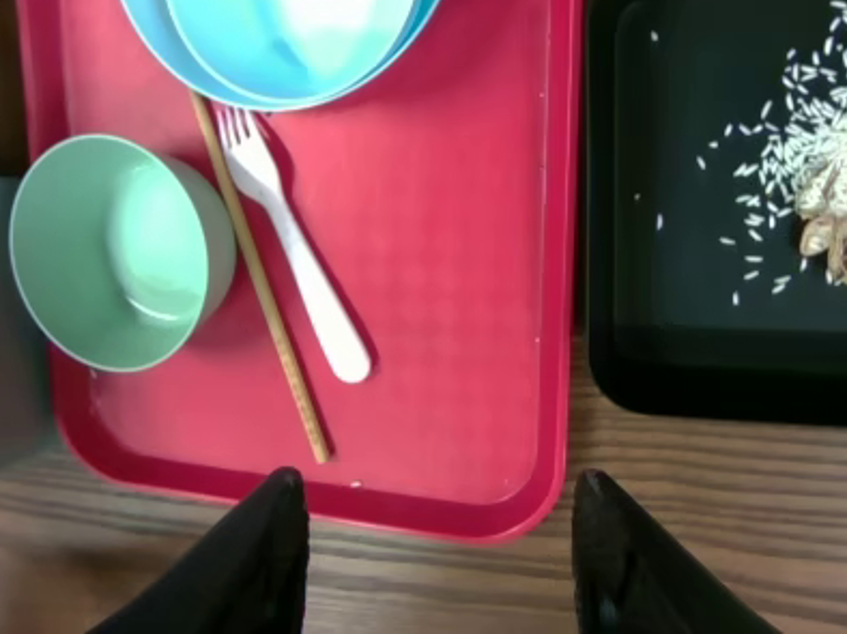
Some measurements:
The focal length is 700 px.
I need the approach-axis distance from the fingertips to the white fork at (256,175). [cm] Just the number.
26.6
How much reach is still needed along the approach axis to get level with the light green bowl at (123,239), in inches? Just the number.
11.2
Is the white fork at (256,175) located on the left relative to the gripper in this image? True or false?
true
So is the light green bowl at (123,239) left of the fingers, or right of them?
left
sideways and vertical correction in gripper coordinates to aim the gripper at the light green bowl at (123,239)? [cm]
left 17.9, down 8.8
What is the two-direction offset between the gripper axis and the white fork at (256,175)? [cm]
left 9.4, down 4.4
